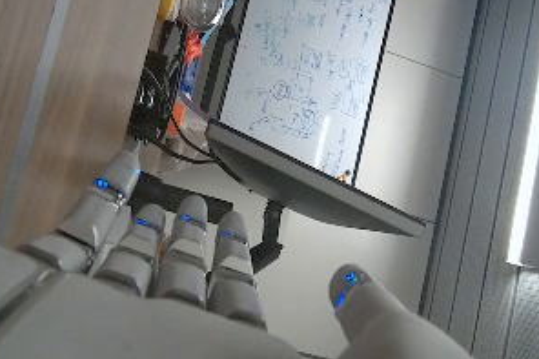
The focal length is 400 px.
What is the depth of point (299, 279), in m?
2.252
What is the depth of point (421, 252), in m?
2.385
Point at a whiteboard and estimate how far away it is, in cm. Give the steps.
Location: (301, 81)
Endpoints: (240, 38), (375, 71)
Span in the image = sqrt((375 - 240)^2 + (71 - 38)^2) = 139 px
Real span ≈ 73.9 cm
Distance = focal length * real span / span in the image = 400 * 73.9 / 139 = 212.7 cm
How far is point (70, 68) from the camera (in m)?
0.293
